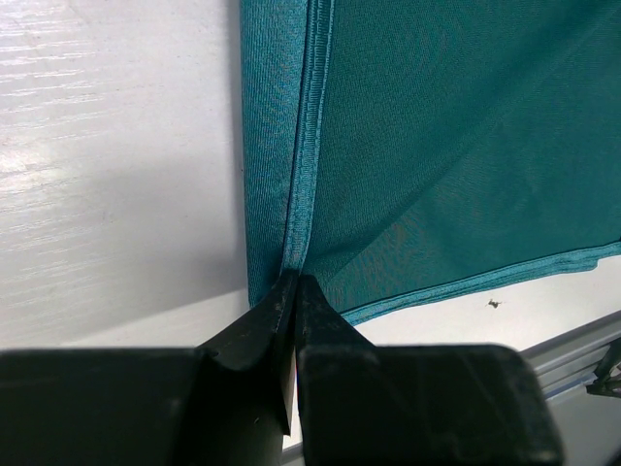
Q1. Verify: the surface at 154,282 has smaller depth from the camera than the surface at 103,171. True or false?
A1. False.

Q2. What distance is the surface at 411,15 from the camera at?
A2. 117 millimeters.

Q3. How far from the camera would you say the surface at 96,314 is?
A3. 134 millimeters.

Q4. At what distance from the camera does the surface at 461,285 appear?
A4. 207 millimeters.

